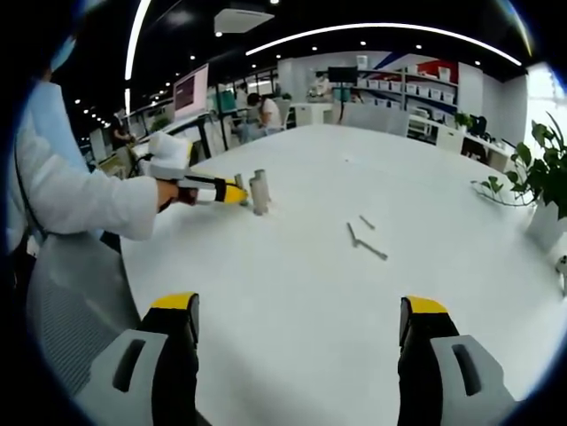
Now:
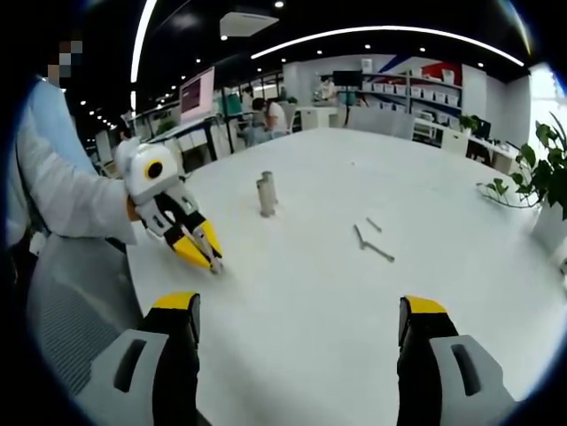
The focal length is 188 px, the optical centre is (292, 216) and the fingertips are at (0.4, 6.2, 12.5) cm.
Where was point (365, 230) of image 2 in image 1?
[358, 228]
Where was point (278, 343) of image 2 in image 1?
[272, 343]
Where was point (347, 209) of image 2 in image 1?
[340, 206]
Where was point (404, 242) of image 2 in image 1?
[397, 240]
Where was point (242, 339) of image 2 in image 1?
[237, 338]
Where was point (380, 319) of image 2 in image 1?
[374, 318]
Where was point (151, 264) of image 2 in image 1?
[148, 264]
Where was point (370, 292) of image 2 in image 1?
[364, 290]
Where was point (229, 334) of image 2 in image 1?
[225, 333]
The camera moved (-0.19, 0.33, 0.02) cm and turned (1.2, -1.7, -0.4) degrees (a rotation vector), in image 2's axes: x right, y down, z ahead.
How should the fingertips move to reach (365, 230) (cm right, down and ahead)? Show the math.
Match in image 1: (358, 228)
Lens distortion: small
Without the rotation = (358, 228) rotated by (-1.2, 1.7, 0.4) degrees = (364, 233)
Parallax in y = 233 - 230 = 3 px, too small to triangulate
Depth by eye ≈ 27.6 cm
Right of the camera ≈ 11.2 cm
Down from the camera ≈ 2.2 cm
From the fingertips = (right, down, depth) - fingertips = (11.2, 2.2, 27.6) - (0.4, 6.2, 12.5) = (10.8, -4.0, 15.1) cm
Would closing now pinch that exact spot? no
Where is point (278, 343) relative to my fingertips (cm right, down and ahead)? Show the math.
Match in image 1: (272, 343)
Lens distortion: too large to triangulate
Depth by eye ≈ 15.0 cm
Right of the camera ≈ -1.4 cm
Down from the camera ≈ 12.2 cm
From the fingertips = (right, down, depth) - fingertips = (-1.4, 12.2, 15.0) - (0.4, 6.2, 12.5) = (-1.8, 6.0, 2.5) cm
Would closing now pinch that exact spot? no
